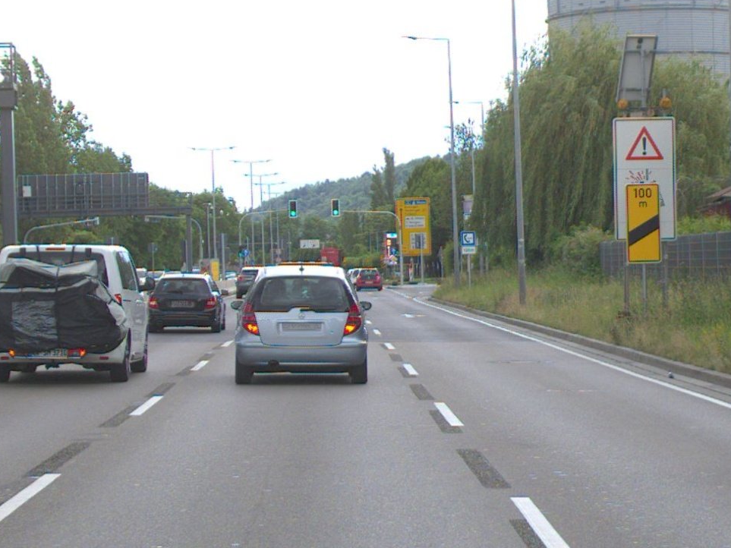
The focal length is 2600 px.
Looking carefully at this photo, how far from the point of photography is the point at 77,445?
22.3 meters

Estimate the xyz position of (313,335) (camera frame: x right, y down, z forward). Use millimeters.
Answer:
(-663, 777, 33255)

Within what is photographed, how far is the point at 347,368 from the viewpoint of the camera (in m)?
33.5

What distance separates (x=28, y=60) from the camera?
206 ft

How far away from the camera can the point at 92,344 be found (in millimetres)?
32882

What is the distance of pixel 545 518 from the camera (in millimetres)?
15559

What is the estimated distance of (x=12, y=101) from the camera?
6223cm

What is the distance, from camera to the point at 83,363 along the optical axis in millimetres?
33758

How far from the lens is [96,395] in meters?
30.7

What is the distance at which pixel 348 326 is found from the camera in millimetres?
33245
